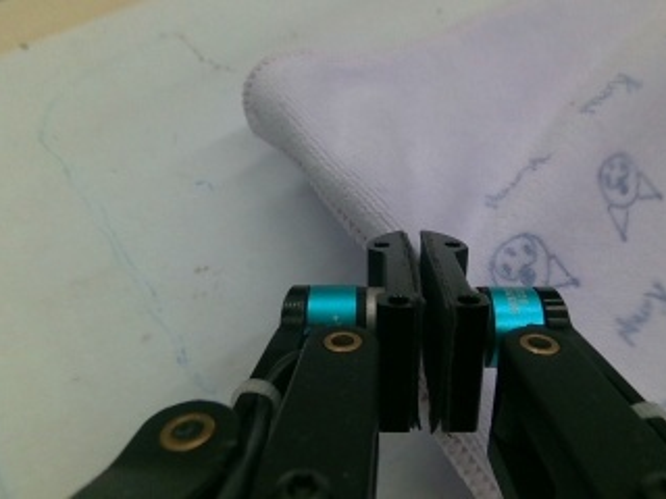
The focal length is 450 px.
Camera distance of the surface at x=5, y=96? Reply in plain English. The surface at x=5, y=96 sits 19.5 centimetres from the camera.
Who is nearer to the camera, the surface at x=406, y=475 or the surface at x=188, y=61? Reply in plain English. Of the surface at x=406, y=475 and the surface at x=188, y=61, the one in front from the camera's view is the surface at x=406, y=475.
is the surface at x=111, y=111 nearer to camera compared to the surface at x=146, y=344
Reply YES or NO. NO
Which is farther out, the surface at x=637, y=331 or the surface at x=257, y=250? Reply in plain English. Out of the surface at x=637, y=331 and the surface at x=257, y=250, the one further from the camera is the surface at x=257, y=250.
